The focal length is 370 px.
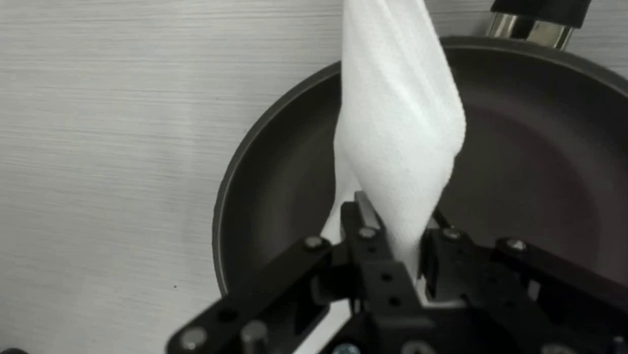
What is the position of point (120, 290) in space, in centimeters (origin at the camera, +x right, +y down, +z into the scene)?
(-22.0, 12.9, 42.9)

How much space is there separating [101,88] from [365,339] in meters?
0.351

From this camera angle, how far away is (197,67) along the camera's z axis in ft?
1.017

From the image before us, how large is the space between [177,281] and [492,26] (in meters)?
0.365

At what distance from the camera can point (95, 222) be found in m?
0.404

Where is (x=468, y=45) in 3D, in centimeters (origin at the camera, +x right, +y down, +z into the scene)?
(8.3, -7.0, 19.8)

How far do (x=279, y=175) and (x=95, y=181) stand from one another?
0.216 meters

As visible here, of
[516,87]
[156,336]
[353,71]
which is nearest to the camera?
[353,71]

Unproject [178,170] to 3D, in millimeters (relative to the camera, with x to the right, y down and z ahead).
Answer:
(-126, -6, 350)

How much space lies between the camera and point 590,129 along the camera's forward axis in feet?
0.733

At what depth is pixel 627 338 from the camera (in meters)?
0.093

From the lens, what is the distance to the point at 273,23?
28.0 cm

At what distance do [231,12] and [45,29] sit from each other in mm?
187

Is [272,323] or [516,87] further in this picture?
[516,87]

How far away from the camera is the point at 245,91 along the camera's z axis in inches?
11.98

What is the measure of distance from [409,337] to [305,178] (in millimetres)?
226

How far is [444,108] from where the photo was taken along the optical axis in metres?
0.135

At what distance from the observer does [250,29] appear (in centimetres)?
28.7

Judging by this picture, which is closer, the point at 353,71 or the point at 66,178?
the point at 353,71

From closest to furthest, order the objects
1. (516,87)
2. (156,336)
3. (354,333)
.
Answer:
1. (354,333)
2. (516,87)
3. (156,336)

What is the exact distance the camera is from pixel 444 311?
96 mm

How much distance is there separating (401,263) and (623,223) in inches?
8.79

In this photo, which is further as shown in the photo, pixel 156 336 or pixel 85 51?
pixel 156 336
